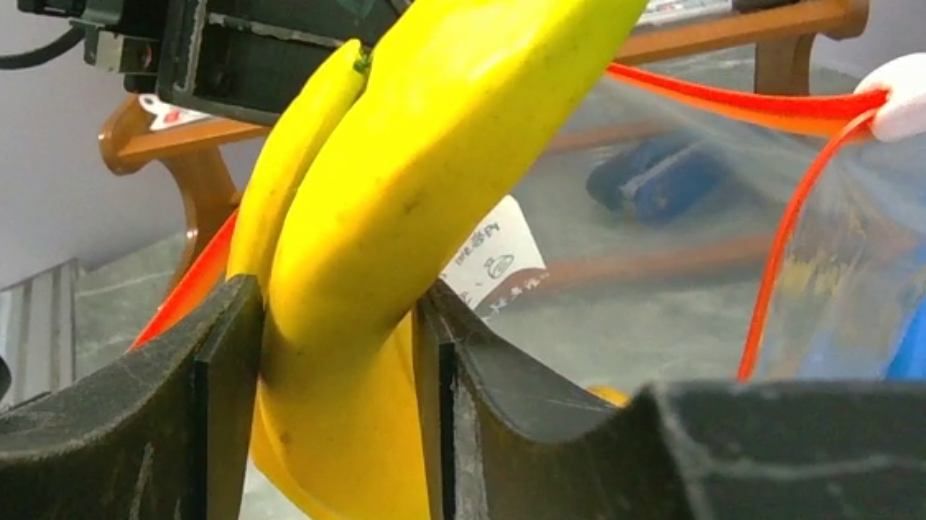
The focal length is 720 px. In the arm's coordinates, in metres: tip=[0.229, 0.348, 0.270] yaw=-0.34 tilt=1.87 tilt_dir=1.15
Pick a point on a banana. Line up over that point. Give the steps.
Banana: pixel (479, 86)
Going straight down, the gripper lands at: (335, 291)
Offset right in the image ≈ 0.036 m
Offset up in the image ≈ -0.023 m (measured parallel to the ground, though from here the point appears above the landing spot)
Image right, in the arm's axes = (cos(yaw), sin(yaw)) = (cos(-0.34), sin(-0.34)) = (0.943, -0.333)
Image up, in the arm's axes = (-sin(yaw), cos(yaw)) = (0.333, 0.943)
Move = offset right · image right + offset up · image up = 0.036 · (0.943, -0.333) + (-0.023) · (0.333, 0.943) = (0.026, -0.034) m
Target = tip + move = (0.229, 0.348) + (0.026, -0.034) = (0.255, 0.314) m
Length of the move = √(0.026² + (-0.034)²) = 0.043 m
Lined up before the move (within 0.02 m)? 0.043 ≥ 0.02, so no
